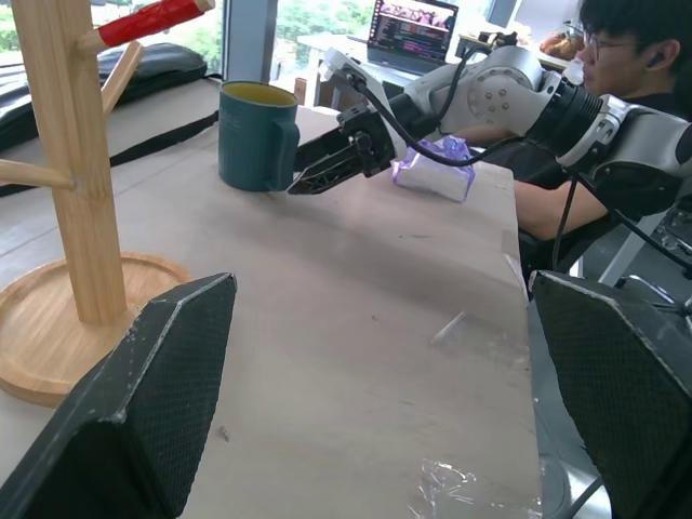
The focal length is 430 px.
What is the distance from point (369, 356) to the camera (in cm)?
30.1

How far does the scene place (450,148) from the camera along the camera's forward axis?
567mm

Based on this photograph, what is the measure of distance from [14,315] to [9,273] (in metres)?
0.053

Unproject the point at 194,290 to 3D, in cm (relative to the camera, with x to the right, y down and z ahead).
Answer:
(-3.0, 0.6, 8.3)

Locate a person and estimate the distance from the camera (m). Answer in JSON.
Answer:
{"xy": [616, 44], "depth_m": 0.738}

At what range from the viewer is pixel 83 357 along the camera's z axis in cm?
23.6

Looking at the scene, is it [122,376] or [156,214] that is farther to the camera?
[156,214]

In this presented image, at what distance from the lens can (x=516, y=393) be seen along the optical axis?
304mm

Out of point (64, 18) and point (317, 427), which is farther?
point (317, 427)

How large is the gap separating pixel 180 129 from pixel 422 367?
0.403m

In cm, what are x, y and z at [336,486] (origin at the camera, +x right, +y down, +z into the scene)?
(-0.5, 11.6, 22.0)

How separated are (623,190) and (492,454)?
24.6 centimetres

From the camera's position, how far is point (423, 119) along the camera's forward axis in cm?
38.7

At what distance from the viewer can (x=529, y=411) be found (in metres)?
0.293

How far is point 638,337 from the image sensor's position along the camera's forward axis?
0.068 meters

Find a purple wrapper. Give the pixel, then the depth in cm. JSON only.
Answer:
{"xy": [433, 174], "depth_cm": 53.3}

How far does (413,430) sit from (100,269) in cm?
20.7

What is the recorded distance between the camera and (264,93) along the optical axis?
447 mm

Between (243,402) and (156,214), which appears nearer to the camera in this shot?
(243,402)
